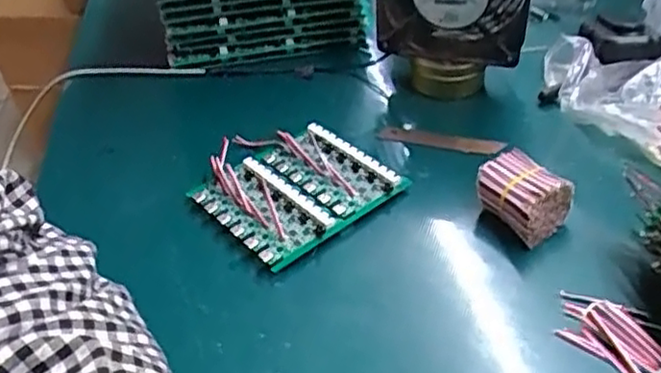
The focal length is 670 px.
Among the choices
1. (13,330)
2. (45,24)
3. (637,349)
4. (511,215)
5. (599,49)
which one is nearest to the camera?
(13,330)

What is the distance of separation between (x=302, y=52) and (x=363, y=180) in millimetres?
210

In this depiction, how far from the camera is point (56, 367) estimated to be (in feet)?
1.011

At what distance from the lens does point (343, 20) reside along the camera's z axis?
626 mm

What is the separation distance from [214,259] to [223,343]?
0.073 m

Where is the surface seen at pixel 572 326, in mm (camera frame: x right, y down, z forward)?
(138, 80, 382)

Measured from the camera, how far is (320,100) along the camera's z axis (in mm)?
599

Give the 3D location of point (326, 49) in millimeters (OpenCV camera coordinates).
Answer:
(-4, -130, 638)

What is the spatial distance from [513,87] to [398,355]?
10.73 inches

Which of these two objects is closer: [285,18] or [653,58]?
[653,58]

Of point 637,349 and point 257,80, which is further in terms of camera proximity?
point 257,80

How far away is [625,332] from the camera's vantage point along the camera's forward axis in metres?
0.371

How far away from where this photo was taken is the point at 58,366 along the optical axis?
1.011 feet

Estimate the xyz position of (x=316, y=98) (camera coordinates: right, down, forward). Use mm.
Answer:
(-13, -79, 602)

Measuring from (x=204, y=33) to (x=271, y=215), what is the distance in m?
0.241

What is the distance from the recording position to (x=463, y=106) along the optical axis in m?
0.568

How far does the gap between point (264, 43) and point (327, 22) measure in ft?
0.205

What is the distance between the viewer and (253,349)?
0.390 metres

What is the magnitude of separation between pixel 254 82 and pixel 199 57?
0.182 ft

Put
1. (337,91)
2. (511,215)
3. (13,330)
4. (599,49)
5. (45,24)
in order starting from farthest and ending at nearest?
(45,24)
(337,91)
(599,49)
(511,215)
(13,330)

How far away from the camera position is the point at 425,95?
1.926ft

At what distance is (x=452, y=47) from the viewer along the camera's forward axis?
1.828 feet

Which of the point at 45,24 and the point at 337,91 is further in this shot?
the point at 45,24
